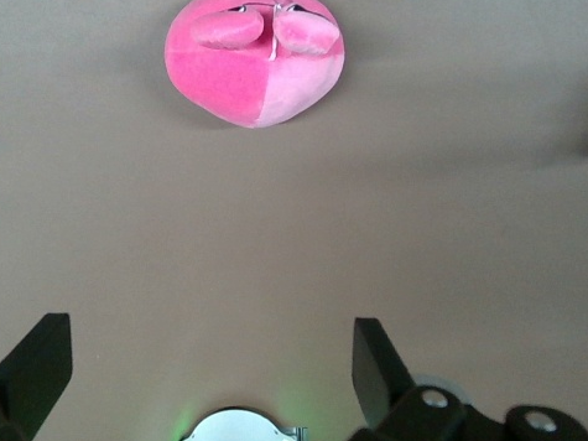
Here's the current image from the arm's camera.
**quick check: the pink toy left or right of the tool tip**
Right

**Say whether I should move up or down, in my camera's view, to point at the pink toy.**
Up

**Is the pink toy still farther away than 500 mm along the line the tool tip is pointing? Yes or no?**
No

